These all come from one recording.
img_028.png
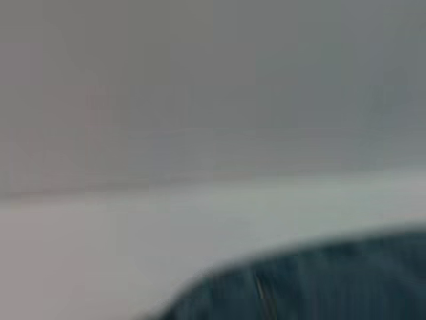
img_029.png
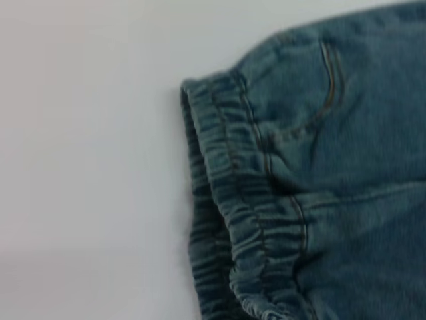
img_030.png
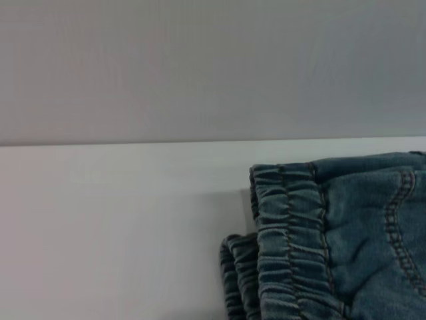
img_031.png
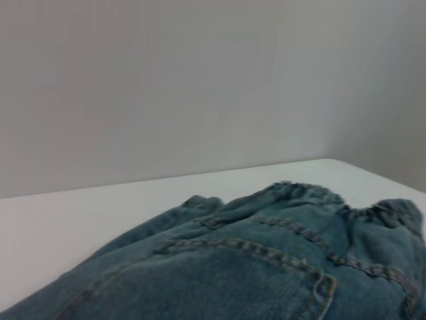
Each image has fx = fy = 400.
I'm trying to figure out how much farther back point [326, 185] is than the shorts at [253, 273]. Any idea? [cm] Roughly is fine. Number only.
35
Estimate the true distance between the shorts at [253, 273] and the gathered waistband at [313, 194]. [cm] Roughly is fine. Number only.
12
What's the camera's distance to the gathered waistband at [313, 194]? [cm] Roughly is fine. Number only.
34
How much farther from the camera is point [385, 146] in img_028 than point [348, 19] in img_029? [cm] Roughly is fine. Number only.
11
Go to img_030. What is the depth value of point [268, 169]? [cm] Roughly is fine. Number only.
27
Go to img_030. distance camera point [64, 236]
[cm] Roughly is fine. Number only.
28
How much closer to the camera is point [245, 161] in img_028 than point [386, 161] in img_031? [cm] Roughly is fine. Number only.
48
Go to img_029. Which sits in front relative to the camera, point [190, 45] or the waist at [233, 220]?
waist at [233, 220]
